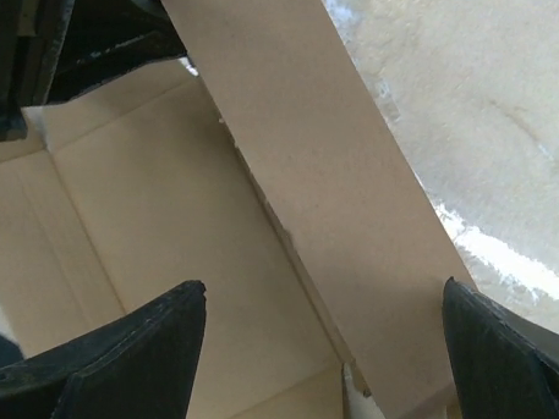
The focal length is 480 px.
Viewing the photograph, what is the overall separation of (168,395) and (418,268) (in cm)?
8.4

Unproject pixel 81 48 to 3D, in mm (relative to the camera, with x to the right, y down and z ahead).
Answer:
(-72, -59, 185)

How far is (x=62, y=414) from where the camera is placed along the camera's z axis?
0.237 ft

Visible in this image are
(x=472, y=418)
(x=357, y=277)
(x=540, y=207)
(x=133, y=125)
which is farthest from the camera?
(x=133, y=125)

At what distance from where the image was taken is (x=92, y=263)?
0.873 ft

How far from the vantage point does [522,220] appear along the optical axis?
0.236 meters

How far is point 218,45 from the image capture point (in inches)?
6.55

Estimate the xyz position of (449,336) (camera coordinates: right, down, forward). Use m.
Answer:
(0.051, 0.038, 0.137)

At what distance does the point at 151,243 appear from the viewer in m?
0.263

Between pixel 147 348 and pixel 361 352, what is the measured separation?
0.069 meters

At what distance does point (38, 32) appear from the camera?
14.5 cm

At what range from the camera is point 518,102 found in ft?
0.795

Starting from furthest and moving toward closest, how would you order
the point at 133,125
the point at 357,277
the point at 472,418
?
the point at 133,125 > the point at 357,277 > the point at 472,418

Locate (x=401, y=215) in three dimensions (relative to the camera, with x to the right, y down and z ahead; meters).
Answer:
(0.040, 0.002, 0.155)

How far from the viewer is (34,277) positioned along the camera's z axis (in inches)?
10.62

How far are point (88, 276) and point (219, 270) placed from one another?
2.80 inches

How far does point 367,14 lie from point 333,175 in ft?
0.460

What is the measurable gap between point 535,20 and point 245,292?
0.210m

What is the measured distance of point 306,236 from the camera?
15.2 cm

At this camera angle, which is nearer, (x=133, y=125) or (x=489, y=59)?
(x=489, y=59)

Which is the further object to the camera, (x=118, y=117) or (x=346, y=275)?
(x=118, y=117)

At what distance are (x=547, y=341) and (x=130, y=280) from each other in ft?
0.715
